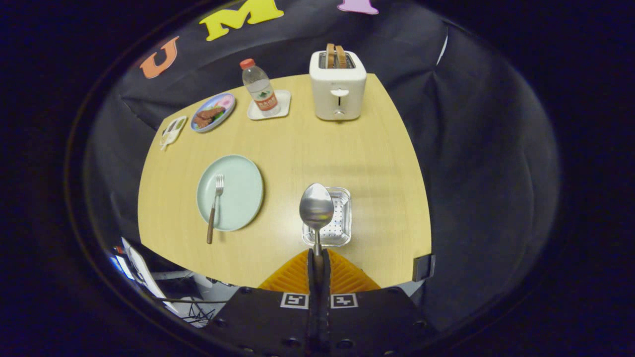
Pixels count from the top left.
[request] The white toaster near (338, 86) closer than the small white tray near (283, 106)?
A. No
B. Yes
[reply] B.
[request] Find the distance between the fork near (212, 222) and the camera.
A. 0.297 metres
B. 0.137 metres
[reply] A.
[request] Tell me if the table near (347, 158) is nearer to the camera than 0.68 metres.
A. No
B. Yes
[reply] B.
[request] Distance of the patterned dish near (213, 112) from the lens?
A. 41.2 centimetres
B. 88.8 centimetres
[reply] A.
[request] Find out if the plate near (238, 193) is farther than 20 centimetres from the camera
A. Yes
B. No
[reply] A.
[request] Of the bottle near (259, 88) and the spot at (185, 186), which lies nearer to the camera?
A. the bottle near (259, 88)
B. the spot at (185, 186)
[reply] A.
